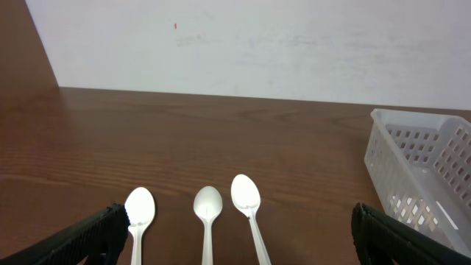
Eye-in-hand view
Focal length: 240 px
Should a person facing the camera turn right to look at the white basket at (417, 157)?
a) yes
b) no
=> b
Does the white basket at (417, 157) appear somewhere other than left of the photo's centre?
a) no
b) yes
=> b
